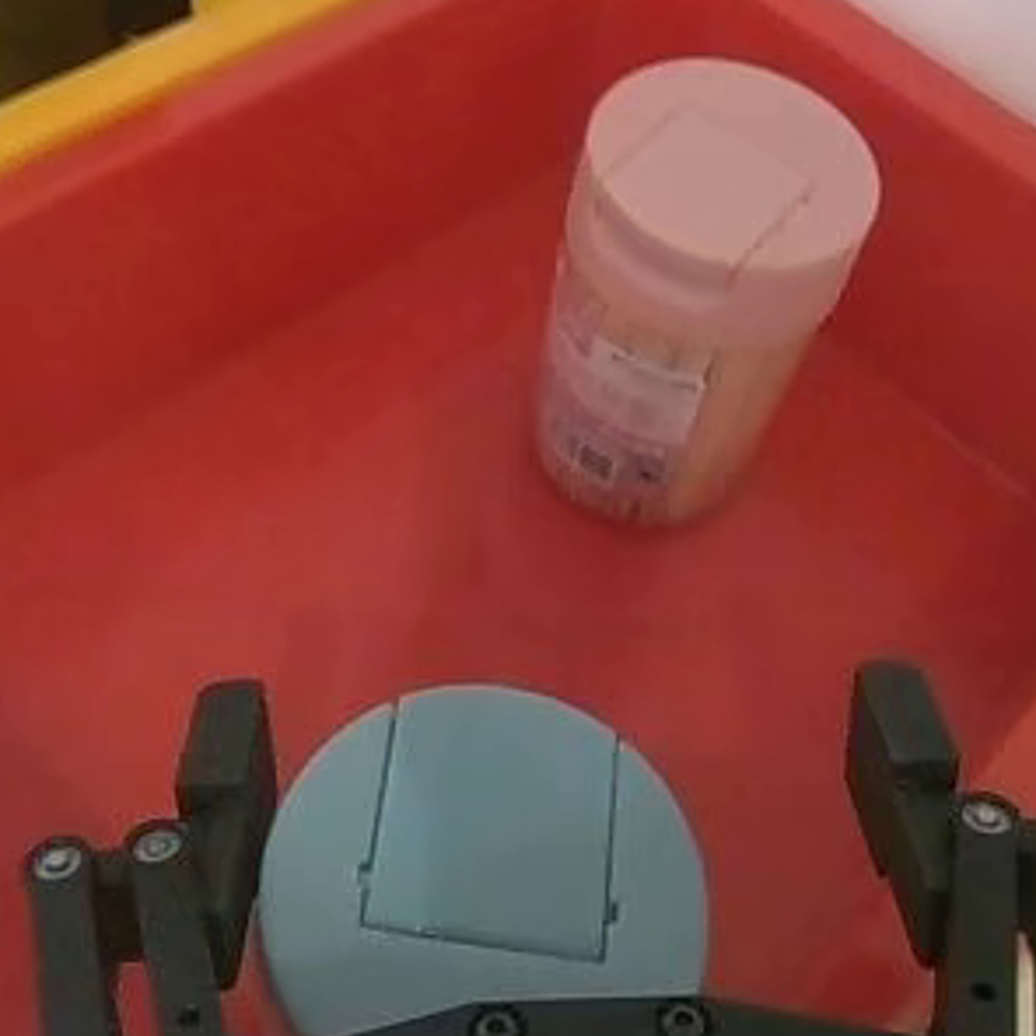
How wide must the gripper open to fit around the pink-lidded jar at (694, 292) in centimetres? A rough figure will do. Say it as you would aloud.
five centimetres
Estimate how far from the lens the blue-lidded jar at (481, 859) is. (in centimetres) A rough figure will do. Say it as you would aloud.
fifteen centimetres
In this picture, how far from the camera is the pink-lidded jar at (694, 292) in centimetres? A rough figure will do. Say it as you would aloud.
twenty-two centimetres
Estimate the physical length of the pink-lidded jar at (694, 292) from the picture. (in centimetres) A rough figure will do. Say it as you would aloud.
nine centimetres
